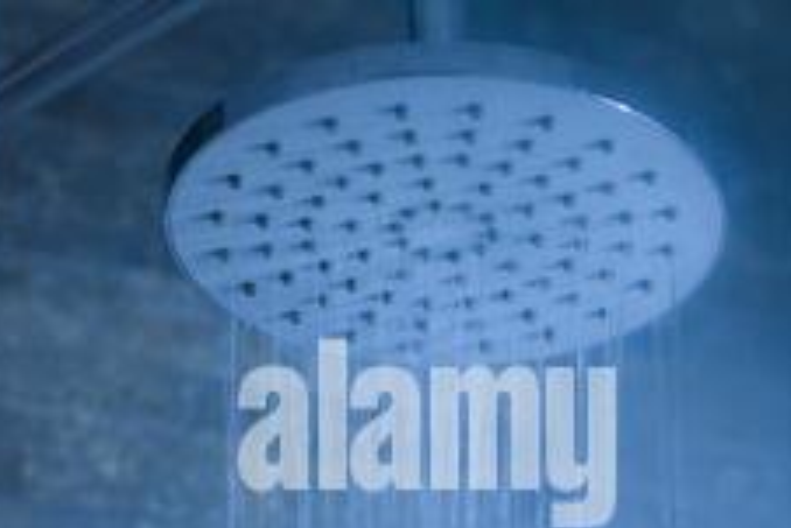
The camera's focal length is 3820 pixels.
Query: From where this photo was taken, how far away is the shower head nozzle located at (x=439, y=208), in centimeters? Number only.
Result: 139.9
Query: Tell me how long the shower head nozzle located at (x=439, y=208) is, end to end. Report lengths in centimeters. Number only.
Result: 20.1
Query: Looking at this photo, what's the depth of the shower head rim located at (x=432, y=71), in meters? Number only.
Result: 1.331
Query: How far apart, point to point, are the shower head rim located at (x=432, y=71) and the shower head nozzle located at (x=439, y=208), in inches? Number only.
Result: 3.2
